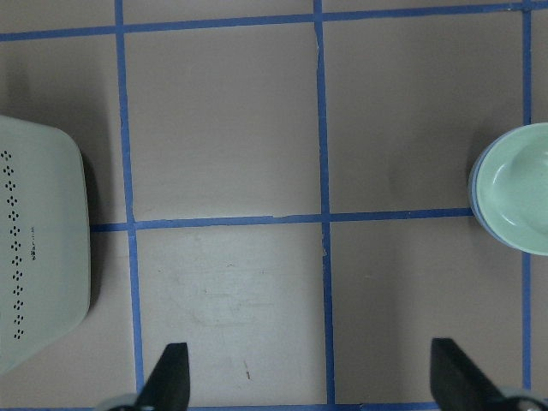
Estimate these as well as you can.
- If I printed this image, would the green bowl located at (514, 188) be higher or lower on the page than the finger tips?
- In the image, the green bowl located at (514, 188) appears higher than the finger tips.
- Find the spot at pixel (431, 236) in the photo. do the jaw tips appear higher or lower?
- The jaw tips are lower in the photo.
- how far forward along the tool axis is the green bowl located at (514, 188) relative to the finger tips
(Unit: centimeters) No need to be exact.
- Close to 31 cm.
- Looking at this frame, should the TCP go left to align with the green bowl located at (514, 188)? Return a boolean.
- False
